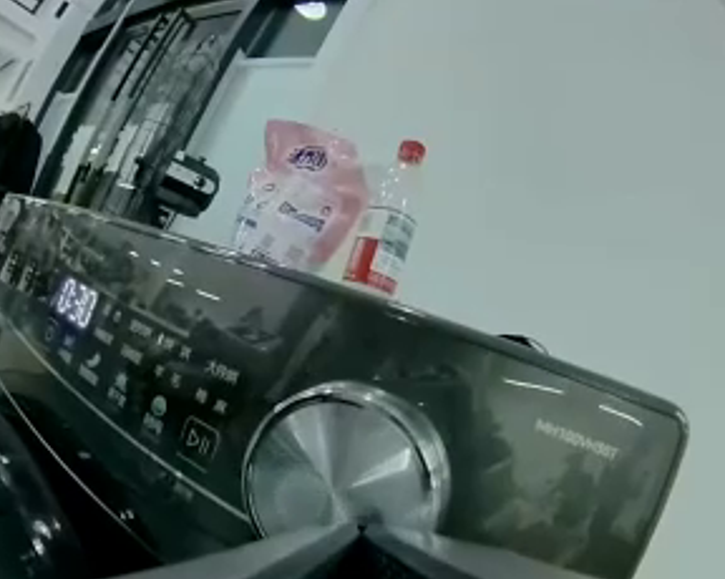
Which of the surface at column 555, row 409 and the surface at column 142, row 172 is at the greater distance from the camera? surface at column 142, row 172
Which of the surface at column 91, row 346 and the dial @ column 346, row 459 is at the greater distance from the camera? surface at column 91, row 346
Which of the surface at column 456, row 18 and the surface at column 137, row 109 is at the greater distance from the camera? surface at column 137, row 109
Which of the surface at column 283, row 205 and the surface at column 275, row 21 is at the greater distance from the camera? surface at column 275, row 21
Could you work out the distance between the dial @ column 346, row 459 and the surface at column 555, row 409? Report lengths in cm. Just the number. 6.9
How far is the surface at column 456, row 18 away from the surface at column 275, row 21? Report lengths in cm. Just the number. 141.5
